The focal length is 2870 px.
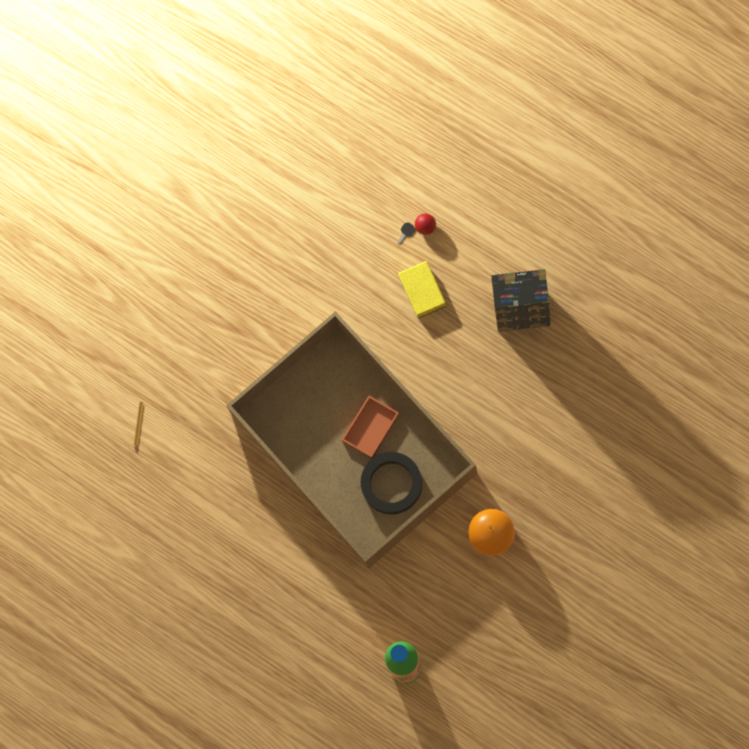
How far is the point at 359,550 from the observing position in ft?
16.572

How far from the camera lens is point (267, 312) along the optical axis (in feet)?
17.205

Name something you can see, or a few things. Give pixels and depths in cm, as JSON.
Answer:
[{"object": "tray", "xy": [370, 427], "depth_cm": 517.3}, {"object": "sponge", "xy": [422, 290], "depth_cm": 520.7}]

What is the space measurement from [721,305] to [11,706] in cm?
146.2

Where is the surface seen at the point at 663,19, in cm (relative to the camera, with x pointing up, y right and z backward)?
(65.7, 53.6, -532.0)

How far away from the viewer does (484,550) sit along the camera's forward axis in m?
5.054

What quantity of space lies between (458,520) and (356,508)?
184 mm

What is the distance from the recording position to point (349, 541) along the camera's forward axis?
5056 mm

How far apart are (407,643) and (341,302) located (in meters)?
0.669

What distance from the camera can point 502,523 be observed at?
504.7 centimetres

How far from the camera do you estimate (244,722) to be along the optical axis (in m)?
5.070

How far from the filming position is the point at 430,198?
5272 mm

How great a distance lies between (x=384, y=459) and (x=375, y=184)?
1.720ft

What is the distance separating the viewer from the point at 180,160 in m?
5.326

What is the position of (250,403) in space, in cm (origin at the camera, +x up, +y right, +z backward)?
(-5.2, -22.5, -520.3)
